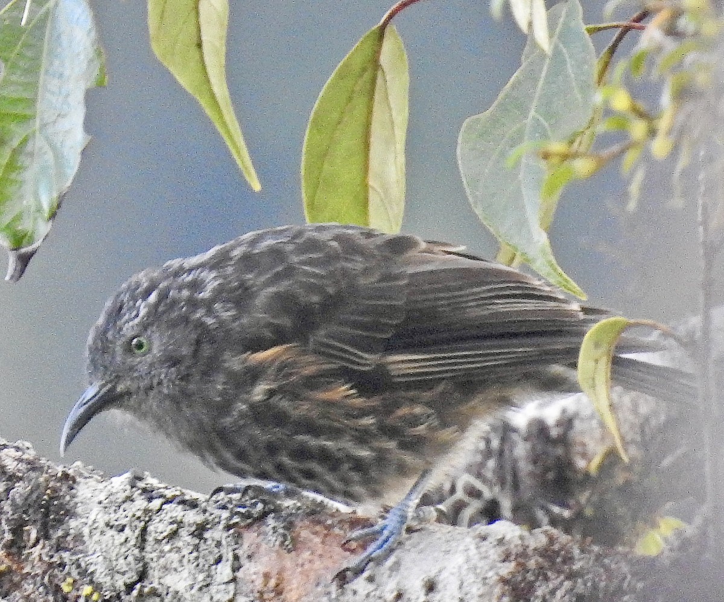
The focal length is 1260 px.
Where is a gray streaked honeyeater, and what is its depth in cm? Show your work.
Location: (333, 354)
Edge pixels: (90, 363), (677, 372)
Size in pixels = √((677 − 90)² + (372 − 363)²) = 587 px
Physical size ≈ 15.2 cm
Distance = focal length × physical size / size in pixels = 1260 × 15.2 / 587 = 32.6 cm
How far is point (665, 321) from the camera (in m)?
0.289
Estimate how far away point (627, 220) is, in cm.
30.5
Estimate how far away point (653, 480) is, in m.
0.292
